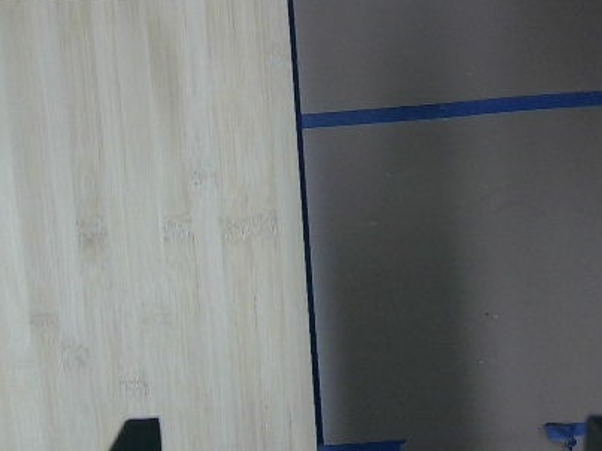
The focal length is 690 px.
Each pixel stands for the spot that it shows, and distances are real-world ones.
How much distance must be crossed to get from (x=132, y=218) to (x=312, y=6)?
183mm

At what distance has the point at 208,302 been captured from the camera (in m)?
0.469

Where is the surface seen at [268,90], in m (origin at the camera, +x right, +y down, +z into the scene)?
(-0.021, -0.088, 0.446)

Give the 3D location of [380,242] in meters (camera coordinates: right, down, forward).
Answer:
(0.054, 0.012, 0.477)

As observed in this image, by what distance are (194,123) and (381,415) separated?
0.243 m

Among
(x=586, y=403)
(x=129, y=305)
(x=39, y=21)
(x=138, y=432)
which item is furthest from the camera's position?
(x=586, y=403)

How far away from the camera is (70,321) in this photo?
0.470m

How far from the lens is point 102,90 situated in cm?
44.4

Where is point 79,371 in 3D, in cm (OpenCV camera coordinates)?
(-14.9, 9.8, 47.7)

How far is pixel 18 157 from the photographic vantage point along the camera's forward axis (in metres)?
0.450

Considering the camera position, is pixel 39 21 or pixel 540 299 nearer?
pixel 39 21

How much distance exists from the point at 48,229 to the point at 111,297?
61 millimetres

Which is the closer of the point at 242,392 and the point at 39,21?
the point at 39,21

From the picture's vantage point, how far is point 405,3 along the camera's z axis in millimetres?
448

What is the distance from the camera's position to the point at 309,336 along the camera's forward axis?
485 mm

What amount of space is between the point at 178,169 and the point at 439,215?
17.9cm

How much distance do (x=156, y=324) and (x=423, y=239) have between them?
0.190m

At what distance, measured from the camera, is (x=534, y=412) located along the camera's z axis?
501mm

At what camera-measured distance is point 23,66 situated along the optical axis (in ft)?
1.446

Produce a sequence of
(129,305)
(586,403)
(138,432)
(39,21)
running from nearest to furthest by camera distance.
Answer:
(138,432) → (39,21) → (129,305) → (586,403)

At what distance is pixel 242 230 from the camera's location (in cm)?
46.1

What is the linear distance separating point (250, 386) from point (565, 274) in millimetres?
231

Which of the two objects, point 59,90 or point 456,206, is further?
point 456,206
